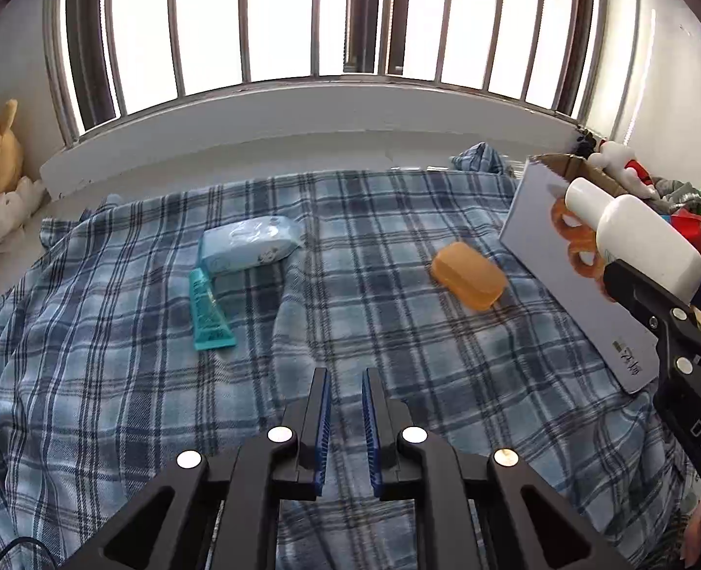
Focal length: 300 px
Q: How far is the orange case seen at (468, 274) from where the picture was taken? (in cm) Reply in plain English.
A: From the lens, the orange case seen at (468, 274) is about 21.8 cm away.
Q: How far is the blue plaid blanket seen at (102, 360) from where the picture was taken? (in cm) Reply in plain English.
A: From the lens, the blue plaid blanket seen at (102, 360) is about 16.6 cm away.
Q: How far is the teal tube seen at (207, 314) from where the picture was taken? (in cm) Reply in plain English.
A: From the lens, the teal tube seen at (207, 314) is about 19.0 cm away.
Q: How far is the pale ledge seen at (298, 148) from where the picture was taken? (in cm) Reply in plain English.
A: From the lens, the pale ledge seen at (298, 148) is about 41.9 cm away.
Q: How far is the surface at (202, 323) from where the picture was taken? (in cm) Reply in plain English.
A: From the lens, the surface at (202, 323) is about 18.5 cm away.
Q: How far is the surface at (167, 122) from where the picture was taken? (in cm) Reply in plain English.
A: From the lens, the surface at (167, 122) is about 37.3 cm away.
